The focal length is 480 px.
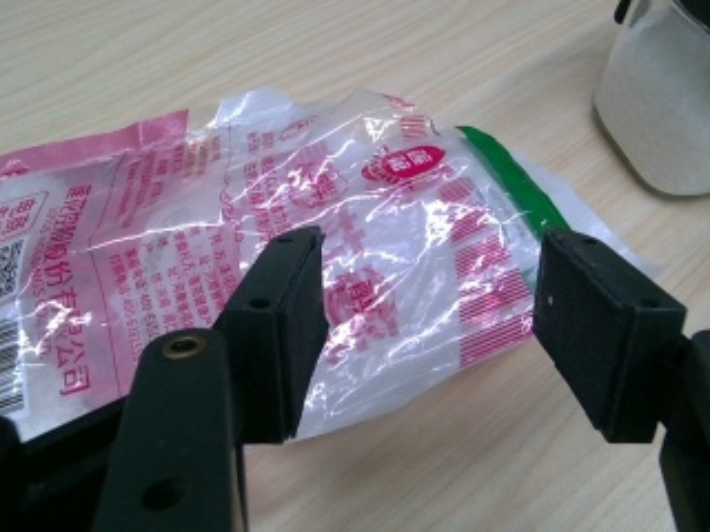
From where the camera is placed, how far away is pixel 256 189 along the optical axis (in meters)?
0.158

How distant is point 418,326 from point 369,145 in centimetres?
6.9

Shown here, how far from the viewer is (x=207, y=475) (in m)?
0.052

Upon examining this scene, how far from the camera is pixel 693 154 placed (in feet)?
0.552

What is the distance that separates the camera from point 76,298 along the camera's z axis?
0.495 ft

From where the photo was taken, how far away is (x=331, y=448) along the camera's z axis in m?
0.148

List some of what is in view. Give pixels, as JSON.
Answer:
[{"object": "small clear jar", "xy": [704, 123]}]

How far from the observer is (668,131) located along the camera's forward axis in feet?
0.560

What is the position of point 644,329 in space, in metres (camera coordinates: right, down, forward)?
(0.045, 0.010, 0.071)

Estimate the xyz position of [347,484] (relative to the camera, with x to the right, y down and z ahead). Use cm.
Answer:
(-0.2, 6.4, 14.2)

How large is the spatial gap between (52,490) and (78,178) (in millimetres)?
155

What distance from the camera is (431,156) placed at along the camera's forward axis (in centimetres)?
16.4

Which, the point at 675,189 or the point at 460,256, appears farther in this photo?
the point at 675,189

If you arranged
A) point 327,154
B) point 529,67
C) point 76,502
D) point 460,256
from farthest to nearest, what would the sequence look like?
point 529,67
point 327,154
point 460,256
point 76,502

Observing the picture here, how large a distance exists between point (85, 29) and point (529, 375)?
29.6cm

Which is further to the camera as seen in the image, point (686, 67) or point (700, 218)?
point (700, 218)

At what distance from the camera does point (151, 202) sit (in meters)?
0.166

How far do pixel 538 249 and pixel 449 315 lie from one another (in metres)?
0.033
